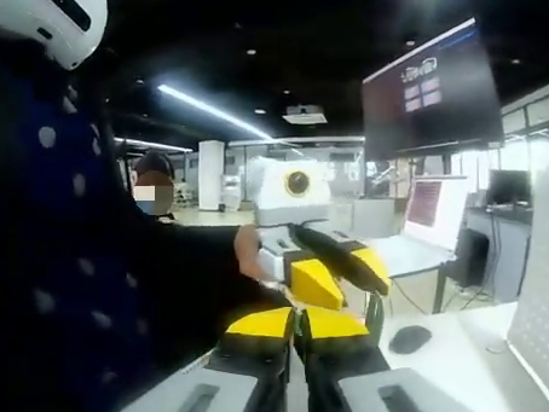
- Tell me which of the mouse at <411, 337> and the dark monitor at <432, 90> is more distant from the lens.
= dark monitor
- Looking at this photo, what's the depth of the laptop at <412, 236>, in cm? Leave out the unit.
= 83.2
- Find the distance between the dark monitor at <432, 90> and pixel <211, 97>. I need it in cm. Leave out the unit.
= 415.5
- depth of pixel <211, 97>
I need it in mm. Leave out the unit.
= 4094
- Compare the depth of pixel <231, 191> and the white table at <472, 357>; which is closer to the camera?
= white table at <472, 357>
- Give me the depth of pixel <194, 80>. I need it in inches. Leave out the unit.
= 133.7
